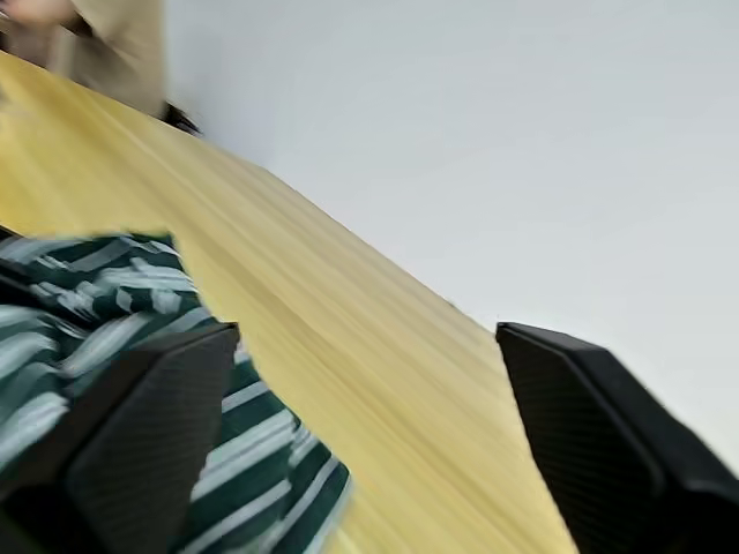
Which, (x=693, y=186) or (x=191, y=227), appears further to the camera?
(x=693, y=186)

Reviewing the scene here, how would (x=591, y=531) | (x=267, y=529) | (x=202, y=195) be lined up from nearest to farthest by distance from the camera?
(x=591, y=531) → (x=267, y=529) → (x=202, y=195)

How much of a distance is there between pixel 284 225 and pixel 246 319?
1.026 ft

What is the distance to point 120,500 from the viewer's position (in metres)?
0.055

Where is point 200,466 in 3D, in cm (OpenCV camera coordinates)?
(-3.9, 3.8, 8.0)

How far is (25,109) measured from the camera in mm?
411

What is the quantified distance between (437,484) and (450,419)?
0.319 ft

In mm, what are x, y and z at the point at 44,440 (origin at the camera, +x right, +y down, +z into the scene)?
(-49, 21, 52)

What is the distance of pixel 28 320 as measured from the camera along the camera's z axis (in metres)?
0.170

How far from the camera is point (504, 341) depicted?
9.6cm

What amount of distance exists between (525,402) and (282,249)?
1.457 ft

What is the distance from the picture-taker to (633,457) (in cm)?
5.2

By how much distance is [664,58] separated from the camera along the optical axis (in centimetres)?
52.6

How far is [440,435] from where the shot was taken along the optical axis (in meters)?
0.308

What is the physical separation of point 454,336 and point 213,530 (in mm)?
464

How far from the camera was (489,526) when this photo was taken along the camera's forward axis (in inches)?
9.50

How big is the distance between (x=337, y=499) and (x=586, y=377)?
171mm

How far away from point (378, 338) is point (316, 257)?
0.607ft

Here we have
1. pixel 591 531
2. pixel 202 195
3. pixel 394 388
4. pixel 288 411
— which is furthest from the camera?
pixel 202 195

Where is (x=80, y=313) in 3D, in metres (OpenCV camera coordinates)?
(-0.154, 0.008, 0.186)

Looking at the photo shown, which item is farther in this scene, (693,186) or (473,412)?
(693,186)

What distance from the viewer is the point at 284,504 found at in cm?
16.9

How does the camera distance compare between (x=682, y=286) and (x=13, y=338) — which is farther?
(x=682, y=286)
